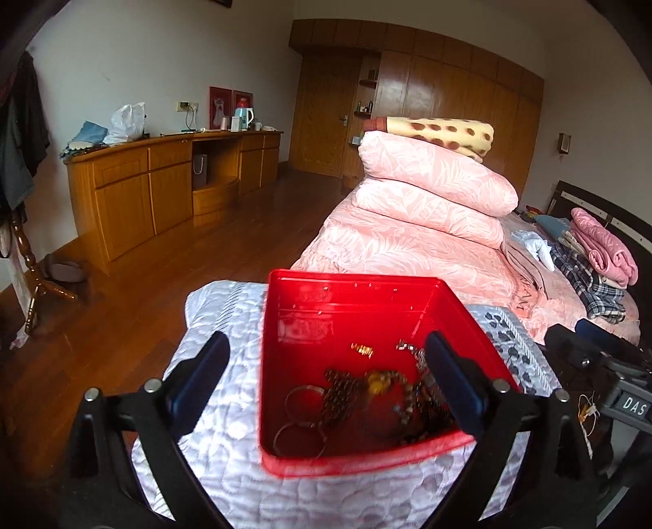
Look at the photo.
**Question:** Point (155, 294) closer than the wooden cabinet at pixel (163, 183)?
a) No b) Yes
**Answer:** b) Yes

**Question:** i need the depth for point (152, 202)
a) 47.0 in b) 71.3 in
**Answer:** a) 47.0 in

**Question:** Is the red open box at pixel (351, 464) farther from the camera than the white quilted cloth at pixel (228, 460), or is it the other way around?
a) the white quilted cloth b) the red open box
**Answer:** a) the white quilted cloth

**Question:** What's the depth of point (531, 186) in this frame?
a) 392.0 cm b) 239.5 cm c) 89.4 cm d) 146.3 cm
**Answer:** b) 239.5 cm

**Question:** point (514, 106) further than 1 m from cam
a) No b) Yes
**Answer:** b) Yes

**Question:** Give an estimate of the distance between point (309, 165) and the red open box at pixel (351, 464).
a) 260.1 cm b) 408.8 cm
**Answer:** b) 408.8 cm

